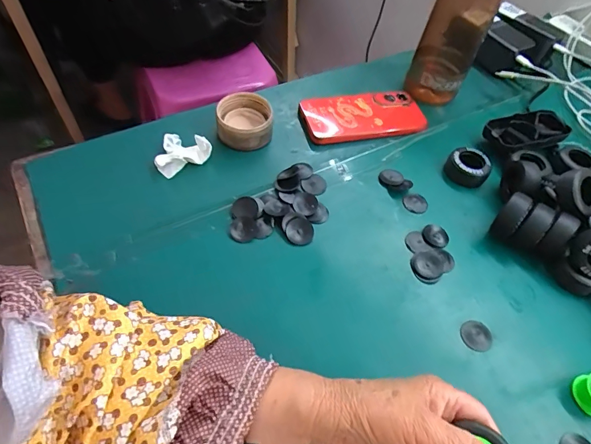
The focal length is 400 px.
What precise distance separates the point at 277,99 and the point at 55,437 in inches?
16.90

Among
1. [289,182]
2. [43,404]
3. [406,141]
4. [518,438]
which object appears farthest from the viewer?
[406,141]

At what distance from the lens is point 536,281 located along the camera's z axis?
1.362 feet

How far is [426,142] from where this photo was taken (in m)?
0.523

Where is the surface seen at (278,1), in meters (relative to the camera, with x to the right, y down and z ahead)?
(-0.033, -0.421, 0.771)

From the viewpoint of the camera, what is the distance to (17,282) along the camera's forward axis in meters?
0.230

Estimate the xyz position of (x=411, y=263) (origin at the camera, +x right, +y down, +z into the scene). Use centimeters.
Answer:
(11.8, 4.2, 40.9)

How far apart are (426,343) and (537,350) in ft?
0.347

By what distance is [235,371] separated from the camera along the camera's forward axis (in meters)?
0.267

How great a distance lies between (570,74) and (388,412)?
64.8cm

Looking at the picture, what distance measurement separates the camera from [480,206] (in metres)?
0.470

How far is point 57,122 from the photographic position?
131.7cm

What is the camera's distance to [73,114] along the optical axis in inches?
54.00

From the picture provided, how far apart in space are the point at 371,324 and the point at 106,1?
79.3 cm

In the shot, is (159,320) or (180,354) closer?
(180,354)

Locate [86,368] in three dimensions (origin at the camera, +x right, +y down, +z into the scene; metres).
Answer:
(-0.129, 0.091, 0.246)

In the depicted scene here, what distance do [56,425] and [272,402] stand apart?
132 millimetres

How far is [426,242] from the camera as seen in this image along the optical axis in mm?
426

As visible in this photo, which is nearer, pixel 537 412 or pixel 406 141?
pixel 537 412

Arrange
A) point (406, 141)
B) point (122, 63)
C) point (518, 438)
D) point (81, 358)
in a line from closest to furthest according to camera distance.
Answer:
point (81, 358) < point (518, 438) < point (406, 141) < point (122, 63)

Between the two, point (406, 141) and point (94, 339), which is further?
point (406, 141)

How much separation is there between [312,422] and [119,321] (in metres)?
0.143

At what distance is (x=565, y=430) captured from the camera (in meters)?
0.331
